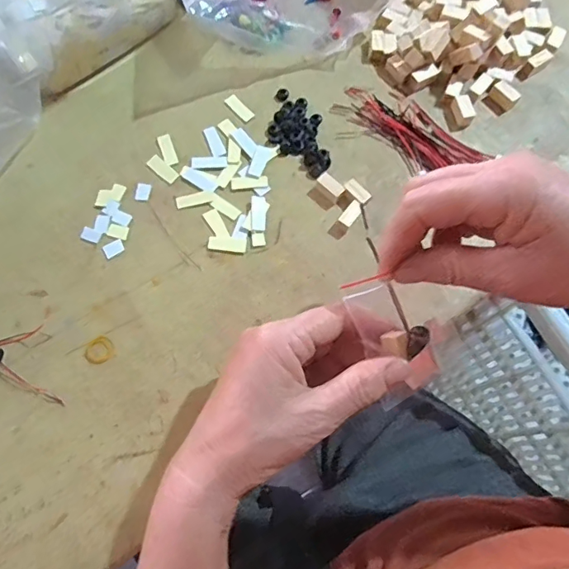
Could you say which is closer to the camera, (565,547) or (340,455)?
(565,547)

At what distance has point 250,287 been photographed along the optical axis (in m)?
0.345

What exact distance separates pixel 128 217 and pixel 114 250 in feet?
0.094

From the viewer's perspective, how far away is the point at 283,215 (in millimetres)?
368

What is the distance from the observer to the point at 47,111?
387 millimetres

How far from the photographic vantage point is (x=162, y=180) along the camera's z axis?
373 millimetres

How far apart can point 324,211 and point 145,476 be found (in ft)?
0.748

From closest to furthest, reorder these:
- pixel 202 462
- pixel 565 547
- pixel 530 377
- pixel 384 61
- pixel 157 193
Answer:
pixel 202 462, pixel 565 547, pixel 157 193, pixel 384 61, pixel 530 377

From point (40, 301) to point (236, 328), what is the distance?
0.144m

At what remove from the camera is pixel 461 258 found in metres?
0.247

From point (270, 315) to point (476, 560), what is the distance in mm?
205

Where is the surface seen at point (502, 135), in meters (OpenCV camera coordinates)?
(0.169, -0.115, 0.408)

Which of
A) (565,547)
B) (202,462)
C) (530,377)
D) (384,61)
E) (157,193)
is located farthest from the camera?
(530,377)

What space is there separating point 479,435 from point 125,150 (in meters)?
0.450

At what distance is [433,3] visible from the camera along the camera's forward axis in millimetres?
441

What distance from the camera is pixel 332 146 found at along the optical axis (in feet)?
1.288

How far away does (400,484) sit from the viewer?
0.469 m

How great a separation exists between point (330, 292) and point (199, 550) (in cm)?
19.0

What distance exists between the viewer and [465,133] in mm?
408

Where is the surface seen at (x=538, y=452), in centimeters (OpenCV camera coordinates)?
(28.7, 19.4, 56.9)

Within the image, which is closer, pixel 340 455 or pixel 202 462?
pixel 202 462

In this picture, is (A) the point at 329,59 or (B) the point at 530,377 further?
(B) the point at 530,377

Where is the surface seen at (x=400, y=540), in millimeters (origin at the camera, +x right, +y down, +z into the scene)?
(91, 204, 380)
